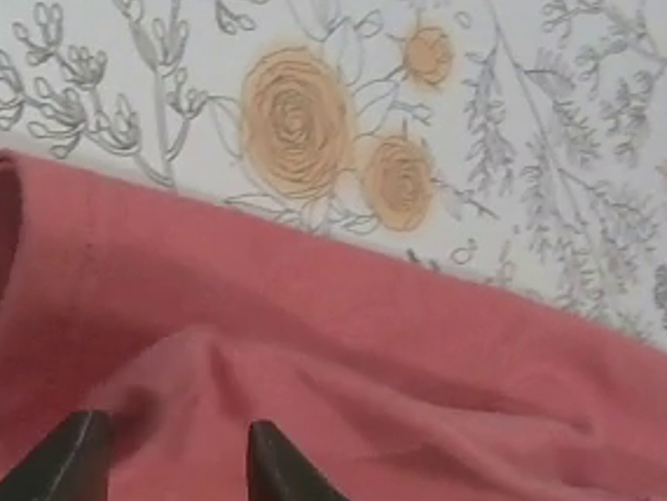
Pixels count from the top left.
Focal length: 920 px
From where this photo was taken, how far away is the spot at (520, 85)? Reply in plain English.
Answer:
It's roughly 311 mm from the lens.
From where this photo was taken, how far away is the spot at (480, 113)? Reply in plain English.
Answer:
It's roughly 297 mm from the lens.
From where this photo was taken, how far away is the spot at (628, 136)? Reply in plain English.
Answer:
It's roughly 355 mm from the lens.
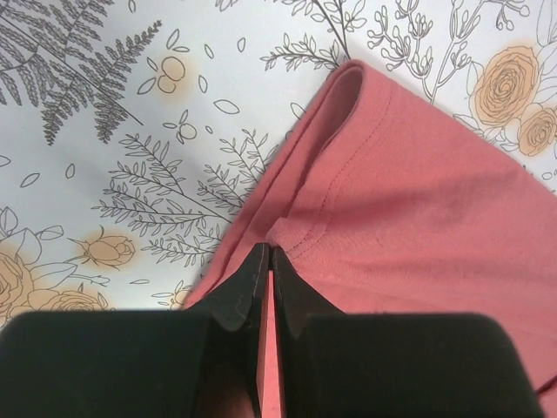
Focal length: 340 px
From where this photo was taken, how far away is the spot at (416, 13)? Reply in plain English.
Answer:
It's roughly 143 mm from the lens.
From where this photo was taken, how far away is the spot at (191, 80)? Reply in plain English.
Answer:
It's roughly 131 mm from the lens.
From where this photo was taken, how far away is the spot at (477, 26)? Reply in plain English.
Answer:
It's roughly 152 mm from the lens.
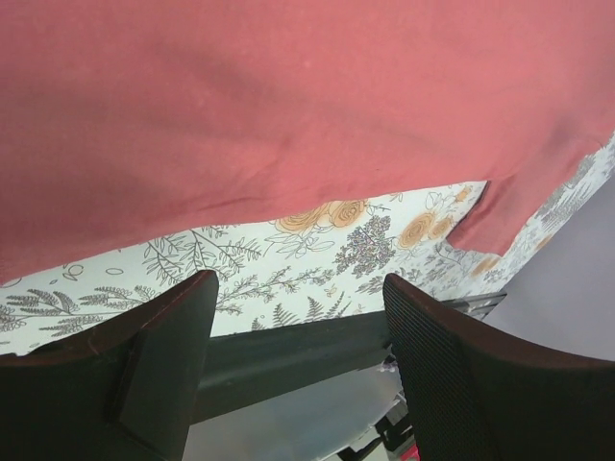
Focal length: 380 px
From where this photo was taken, how far away is the spot at (236, 176)? Reply in plain English.
Answer:
It's roughly 173 mm from the lens.
From where this photo was taken, how far away is the spot at (586, 105)? Reply in plain English.
Answer:
It's roughly 356 mm from the lens.
From where this photo was taken, how far away is the spot at (94, 201)? Reply in plain English.
Answer:
It's roughly 142 mm from the lens.
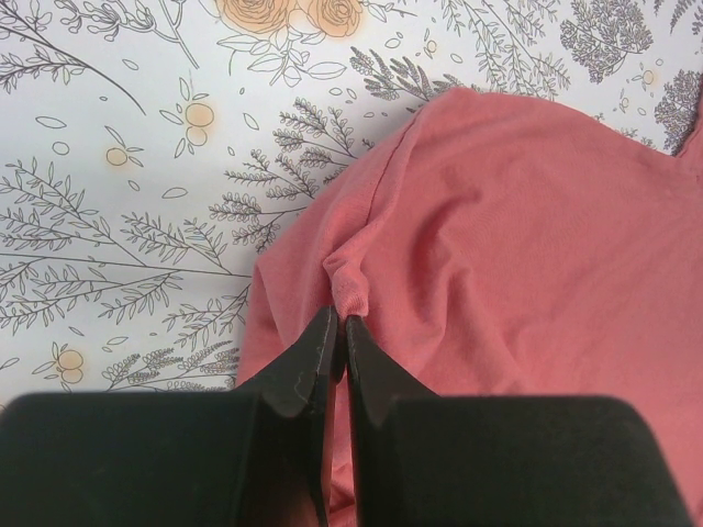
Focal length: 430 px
From where this photo was taken, how far away is the spot at (25, 215)? Reply in plain English.
Answer:
It's roughly 188 mm from the lens.
From where this photo was taken, how far away is the spot at (489, 214)? Reply in plain English.
Answer:
It's roughly 252 mm from the lens.
From where this photo was taken, how far away is the spot at (556, 164)? Reply in plain English.
Answer:
It's roughly 268 mm from the lens.
